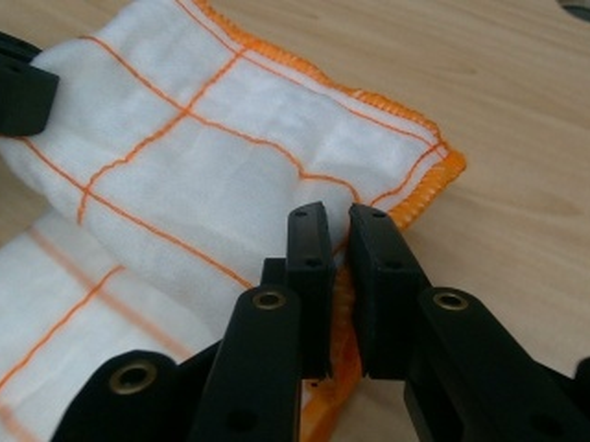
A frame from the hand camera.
How far does the camera sit from the spot at x=542, y=212? Answer in a sentence.

It's 6.6 inches away.

Could you figure out which of the spot at x=150, y=413 and the spot at x=207, y=104 is farther away? Tell me briefly.

Looks like the spot at x=207, y=104.

Can you tell how far the spot at x=437, y=365 is from the camera? Answer in a sentence.

The camera is 2.4 inches from the spot at x=437, y=365.

what depth is the spot at x=224, y=118 at
Tell me briefly.

Maybe 5.4 inches.

Depth estimate for the spot at x=448, y=232, please. Answer in a sentence.

That's 6.5 inches.

I'm checking: the spot at x=15, y=293 further than 11 inches from the camera? Write 1 for yes and 0 for no.

0

Please estimate how far the spot at x=437, y=365 lies from the spot at x=150, y=413. Tell me briefly.

Around 1.6 inches.

